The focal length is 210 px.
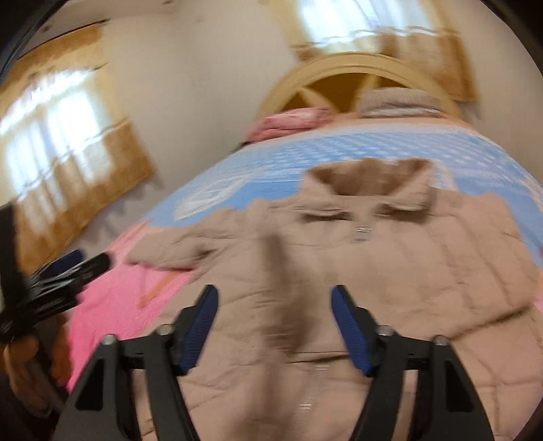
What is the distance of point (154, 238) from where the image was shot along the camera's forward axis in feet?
1.719

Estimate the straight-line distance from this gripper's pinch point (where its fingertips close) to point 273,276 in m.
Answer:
0.125

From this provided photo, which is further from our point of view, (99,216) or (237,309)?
(99,216)

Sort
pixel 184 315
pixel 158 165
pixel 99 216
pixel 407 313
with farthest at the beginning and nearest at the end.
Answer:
pixel 158 165, pixel 99 216, pixel 407 313, pixel 184 315

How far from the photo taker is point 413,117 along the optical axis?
91.2 centimetres

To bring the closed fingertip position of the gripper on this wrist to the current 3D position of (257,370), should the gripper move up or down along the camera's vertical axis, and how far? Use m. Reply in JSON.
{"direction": "down", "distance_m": 0.078}

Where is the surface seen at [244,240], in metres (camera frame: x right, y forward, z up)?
(-0.050, 0.345, -0.012)

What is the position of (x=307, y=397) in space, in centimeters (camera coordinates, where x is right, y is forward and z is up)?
(2.6, 12.4, -12.8)

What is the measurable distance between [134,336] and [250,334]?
243 millimetres

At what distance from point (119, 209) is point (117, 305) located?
4.757 feet

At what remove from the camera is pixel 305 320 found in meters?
0.188

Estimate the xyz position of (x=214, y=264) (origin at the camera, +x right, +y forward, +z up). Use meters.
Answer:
(-0.091, 0.309, -0.048)

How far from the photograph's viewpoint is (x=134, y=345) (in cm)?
6.1

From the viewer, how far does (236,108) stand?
6.231 feet

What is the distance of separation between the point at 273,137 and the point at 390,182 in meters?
1.133

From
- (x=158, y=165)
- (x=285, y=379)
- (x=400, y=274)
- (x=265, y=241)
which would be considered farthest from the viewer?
(x=158, y=165)

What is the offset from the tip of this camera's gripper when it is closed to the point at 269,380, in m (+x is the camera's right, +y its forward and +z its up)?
(-0.005, 0.009, -0.083)

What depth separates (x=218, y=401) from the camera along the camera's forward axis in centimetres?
12.7

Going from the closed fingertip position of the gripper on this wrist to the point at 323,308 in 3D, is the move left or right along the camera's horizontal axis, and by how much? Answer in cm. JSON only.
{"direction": "right", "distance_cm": 4.8}

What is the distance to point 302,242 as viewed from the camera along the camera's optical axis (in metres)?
0.307

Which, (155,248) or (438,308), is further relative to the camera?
(155,248)

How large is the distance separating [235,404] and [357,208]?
1.070 ft

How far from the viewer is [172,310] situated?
9.88 inches

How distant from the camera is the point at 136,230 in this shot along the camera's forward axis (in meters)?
0.725

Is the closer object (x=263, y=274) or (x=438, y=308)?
(x=438, y=308)

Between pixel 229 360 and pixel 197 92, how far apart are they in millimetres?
2580

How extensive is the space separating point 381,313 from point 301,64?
1.861 meters
